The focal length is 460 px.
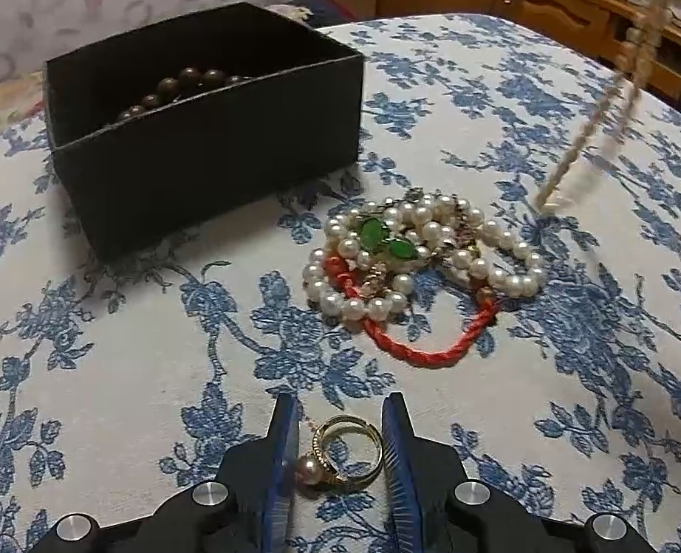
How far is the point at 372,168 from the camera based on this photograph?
0.695 ft

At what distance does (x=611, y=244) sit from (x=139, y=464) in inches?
8.30

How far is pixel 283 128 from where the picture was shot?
0.175 metres

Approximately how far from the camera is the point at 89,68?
0.208 meters

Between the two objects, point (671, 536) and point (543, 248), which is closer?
point (671, 536)

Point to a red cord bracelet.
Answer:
(437, 358)

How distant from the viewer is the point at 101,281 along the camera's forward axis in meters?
0.163

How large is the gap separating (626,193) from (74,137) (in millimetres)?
315

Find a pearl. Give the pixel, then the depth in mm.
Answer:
[346,452], 122 mm

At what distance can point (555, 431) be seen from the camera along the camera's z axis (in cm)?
12.6

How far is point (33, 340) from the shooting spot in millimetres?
143

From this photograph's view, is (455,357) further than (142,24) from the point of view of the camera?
No

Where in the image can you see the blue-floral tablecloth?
(9, 382)

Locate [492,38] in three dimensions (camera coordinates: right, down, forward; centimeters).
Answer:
(14.3, -22.8, 37.3)

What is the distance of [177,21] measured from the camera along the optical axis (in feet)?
0.730

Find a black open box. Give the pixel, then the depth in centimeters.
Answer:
(210, 146), 16.1 centimeters

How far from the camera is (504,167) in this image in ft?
0.724

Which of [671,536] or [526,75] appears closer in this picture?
[671,536]

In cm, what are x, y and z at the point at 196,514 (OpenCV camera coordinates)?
(-2.5, 4.1, 6.8)

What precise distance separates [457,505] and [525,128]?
0.243 metres

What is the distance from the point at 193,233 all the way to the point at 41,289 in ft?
0.231
